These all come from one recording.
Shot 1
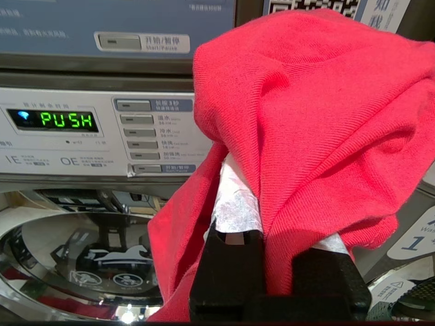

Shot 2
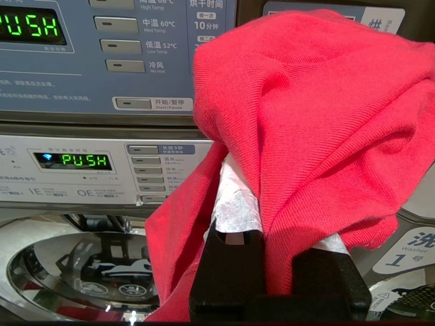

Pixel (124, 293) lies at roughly 0.624 meters from the camera.
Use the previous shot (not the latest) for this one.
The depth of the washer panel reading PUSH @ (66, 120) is 0.265 meters.
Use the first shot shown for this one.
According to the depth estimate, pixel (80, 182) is 0.332 meters from the camera.
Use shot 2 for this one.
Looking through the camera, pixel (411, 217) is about 0.356 meters away.
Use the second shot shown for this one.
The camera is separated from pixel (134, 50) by 0.211 meters.
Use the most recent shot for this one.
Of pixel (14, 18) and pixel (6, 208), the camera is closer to pixel (14, 18).
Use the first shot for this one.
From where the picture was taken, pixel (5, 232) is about 0.444 meters away.
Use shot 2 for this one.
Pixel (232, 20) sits 0.194 meters from the camera.
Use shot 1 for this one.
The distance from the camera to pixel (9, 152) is 0.297 meters.
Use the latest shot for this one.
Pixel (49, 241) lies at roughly 0.476 meters from the camera.
